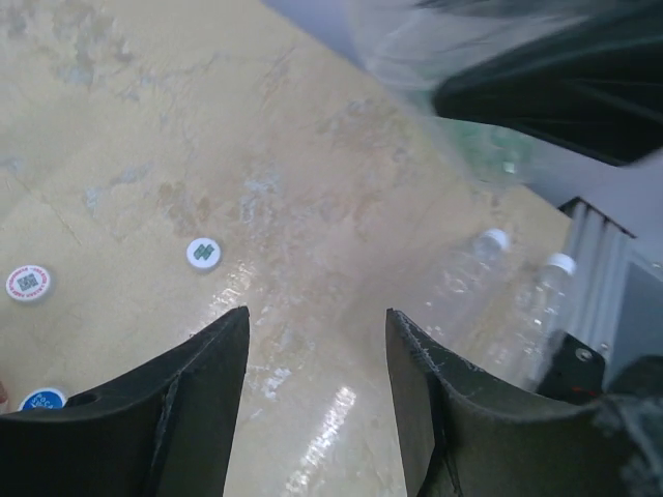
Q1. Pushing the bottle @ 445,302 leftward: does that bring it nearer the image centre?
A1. yes

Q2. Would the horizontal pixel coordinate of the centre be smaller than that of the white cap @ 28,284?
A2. no

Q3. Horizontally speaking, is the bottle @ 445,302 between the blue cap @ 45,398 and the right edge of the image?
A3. yes

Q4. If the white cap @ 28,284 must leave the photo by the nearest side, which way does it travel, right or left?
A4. left

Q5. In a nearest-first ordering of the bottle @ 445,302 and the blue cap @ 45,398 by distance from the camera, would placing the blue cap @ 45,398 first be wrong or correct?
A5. correct

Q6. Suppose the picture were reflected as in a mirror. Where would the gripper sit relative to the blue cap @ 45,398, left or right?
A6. left

